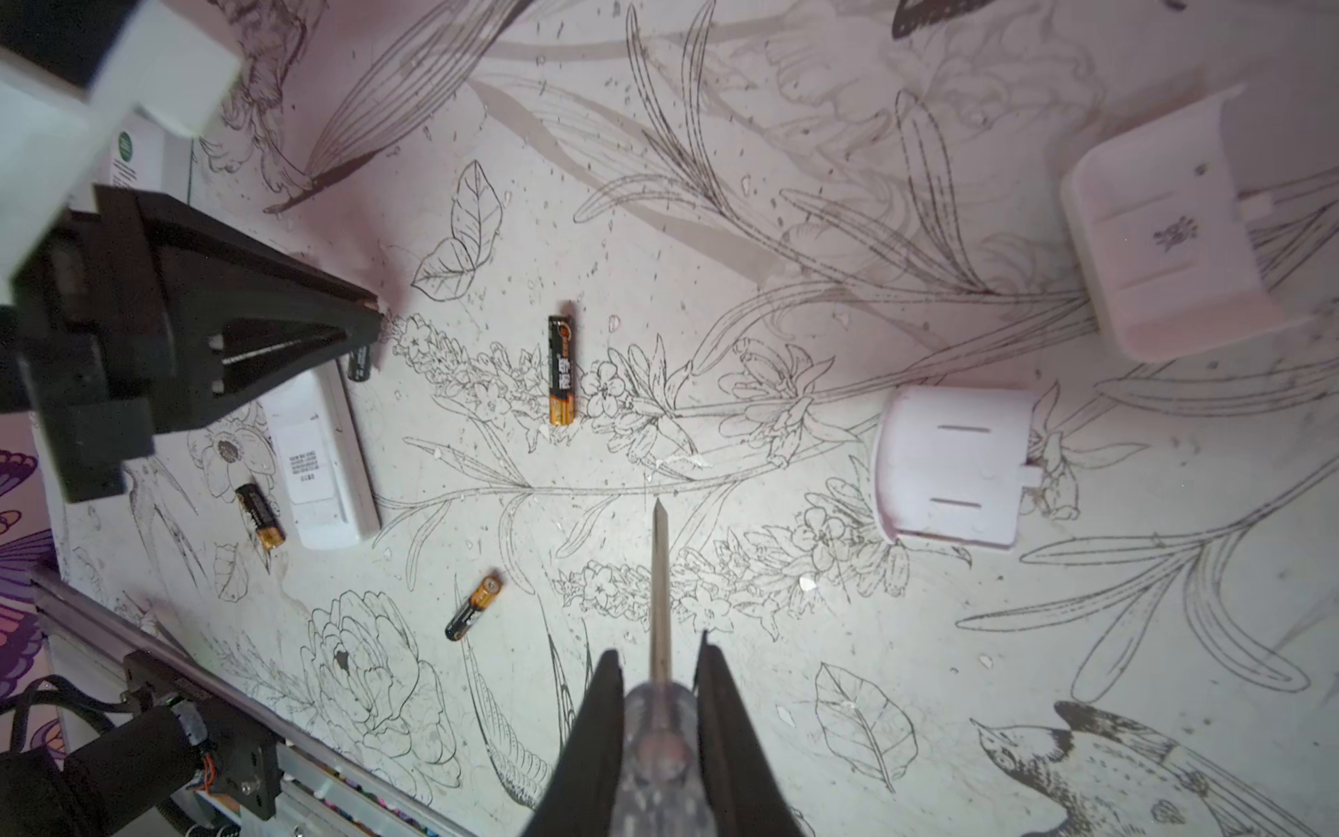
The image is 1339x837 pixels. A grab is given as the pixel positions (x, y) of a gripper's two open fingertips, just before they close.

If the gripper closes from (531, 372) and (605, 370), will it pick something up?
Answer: Yes

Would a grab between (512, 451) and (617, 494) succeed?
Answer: No

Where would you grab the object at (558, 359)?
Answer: [[537, 368], [598, 372]]

